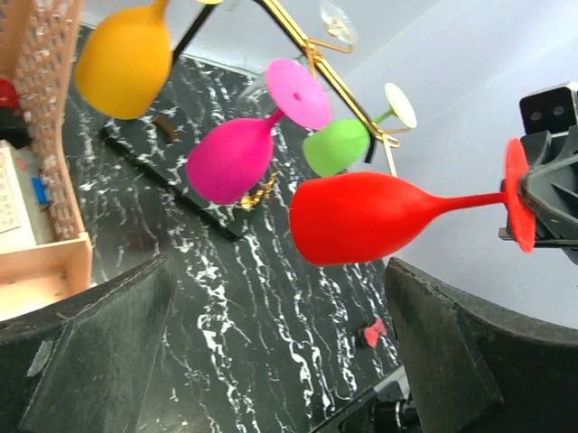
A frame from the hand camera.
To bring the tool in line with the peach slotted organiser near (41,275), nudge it left.
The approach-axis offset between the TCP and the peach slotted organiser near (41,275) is 11.3 cm.
